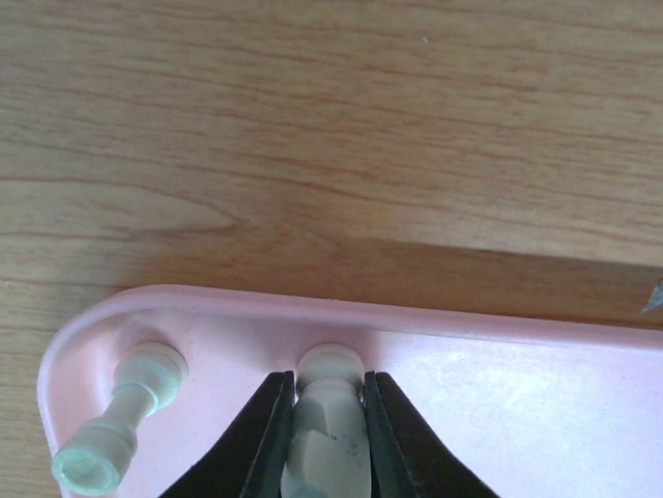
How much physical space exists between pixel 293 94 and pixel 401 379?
0.235ft

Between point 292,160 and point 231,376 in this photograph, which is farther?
point 231,376

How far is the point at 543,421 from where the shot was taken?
0.348 ft

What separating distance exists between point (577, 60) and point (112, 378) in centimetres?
12.7

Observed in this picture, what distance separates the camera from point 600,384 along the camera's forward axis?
100mm

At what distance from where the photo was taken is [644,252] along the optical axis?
88 mm

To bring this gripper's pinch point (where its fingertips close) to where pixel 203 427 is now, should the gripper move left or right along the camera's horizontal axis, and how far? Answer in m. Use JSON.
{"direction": "left", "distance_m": 0.035}

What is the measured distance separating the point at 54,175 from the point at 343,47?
2.65 inches

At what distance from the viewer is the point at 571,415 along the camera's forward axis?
0.10 m

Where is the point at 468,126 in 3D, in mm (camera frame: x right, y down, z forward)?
(28, -25, 80)

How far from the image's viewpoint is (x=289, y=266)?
0.09 meters

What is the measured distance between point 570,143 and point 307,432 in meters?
0.08

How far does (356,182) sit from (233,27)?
3.7 cm

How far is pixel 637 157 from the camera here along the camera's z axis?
0.264 feet

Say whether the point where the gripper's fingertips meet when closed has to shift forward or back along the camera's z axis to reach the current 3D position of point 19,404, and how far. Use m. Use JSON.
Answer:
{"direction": "forward", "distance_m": 0.020}

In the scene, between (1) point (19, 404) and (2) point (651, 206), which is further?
(1) point (19, 404)

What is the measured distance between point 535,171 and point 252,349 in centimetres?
7.6

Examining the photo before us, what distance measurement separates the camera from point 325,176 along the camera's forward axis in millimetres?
85

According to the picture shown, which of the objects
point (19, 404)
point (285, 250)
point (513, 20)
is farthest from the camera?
point (19, 404)

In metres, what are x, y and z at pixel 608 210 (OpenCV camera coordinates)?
(0.060, -0.009, 0.085)

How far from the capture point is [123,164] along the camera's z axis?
8.6cm

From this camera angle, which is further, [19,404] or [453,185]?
[19,404]

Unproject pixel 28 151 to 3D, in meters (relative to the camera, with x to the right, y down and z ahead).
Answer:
(-0.064, -0.021, 0.086)

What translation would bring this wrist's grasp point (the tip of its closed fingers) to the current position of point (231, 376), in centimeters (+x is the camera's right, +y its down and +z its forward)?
(-2.5, -0.2, 0.9)

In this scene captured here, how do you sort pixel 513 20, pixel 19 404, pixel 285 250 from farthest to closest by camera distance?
pixel 19 404 > pixel 285 250 > pixel 513 20

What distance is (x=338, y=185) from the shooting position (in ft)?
0.28

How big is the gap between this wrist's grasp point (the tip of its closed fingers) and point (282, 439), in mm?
27
